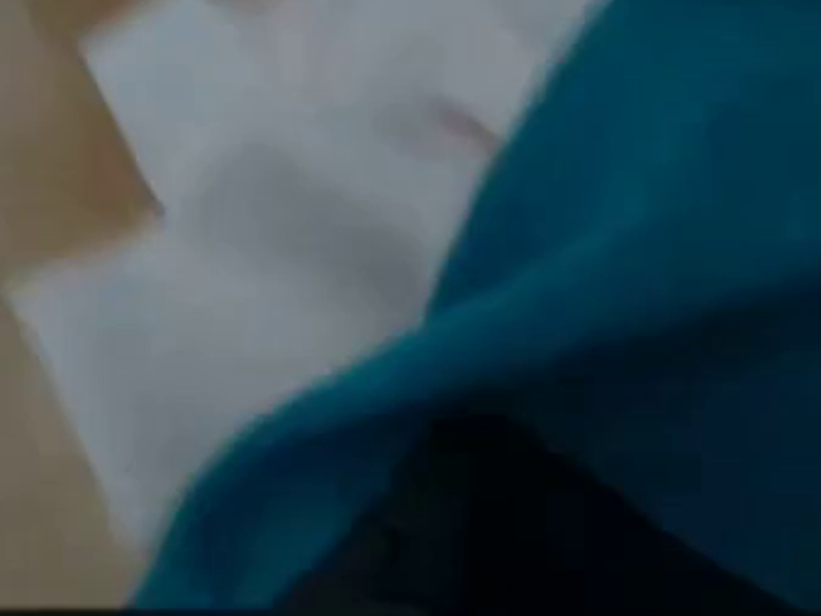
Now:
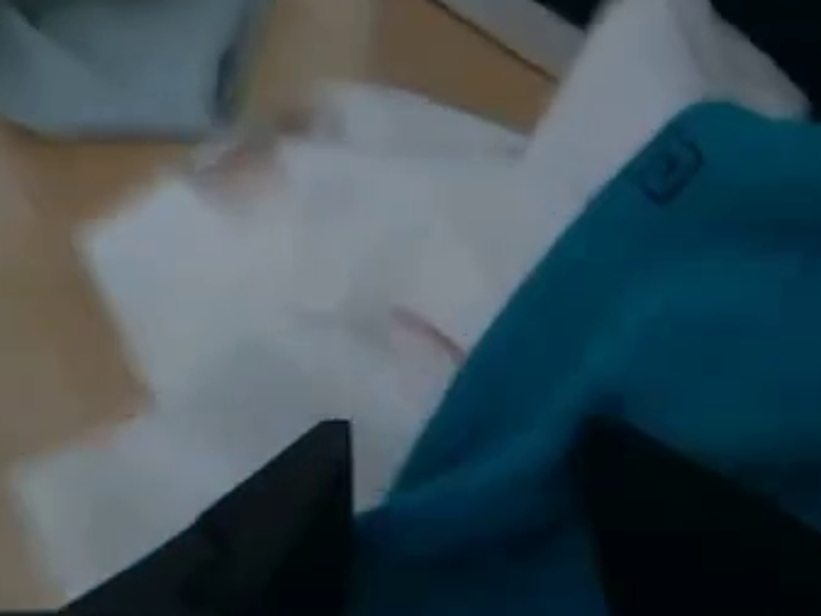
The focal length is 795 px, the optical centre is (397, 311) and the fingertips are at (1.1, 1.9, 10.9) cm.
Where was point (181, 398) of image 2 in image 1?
[186, 201]
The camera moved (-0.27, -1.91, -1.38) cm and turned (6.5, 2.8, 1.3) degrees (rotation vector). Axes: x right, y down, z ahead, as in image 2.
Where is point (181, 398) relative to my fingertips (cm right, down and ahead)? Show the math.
Same point in image 1: (186, 201)
Lens distortion: small
With the camera's turn undone = (186, 201) rotated by (-6.5, -2.8, -1.3) degrees = (144, 296)
Parallax in y = 296 - 398 = -102 px
Pixels from centre = 296 - 311 = -15 px
Depth = (focal length * move down - pixels from centre * move ahead) / parallax = (795 * (-1.91) - (-15) * (-1.38)) / (-102) = (-1518.45 - 20.7) / (-102) = -1539.15 / (-102) = 15.1 cm
Right of the camera = (x - centre x) * depth / focal length = (181 - 397) * 15.1 / 795 = -4.1 cm
Down from the camera = (y - centre y) * depth / focal length = (398 - 311) * 15.1 / 795 = 1.7 cm
From the fingertips = (right, down, depth) - fingertips = (-4.1, 1.7, 15.1) - (1.1, 1.9, 10.9) = (-5.2, -0.2, 4.2) cm
If I closed now, would that point be between the fingertips? no
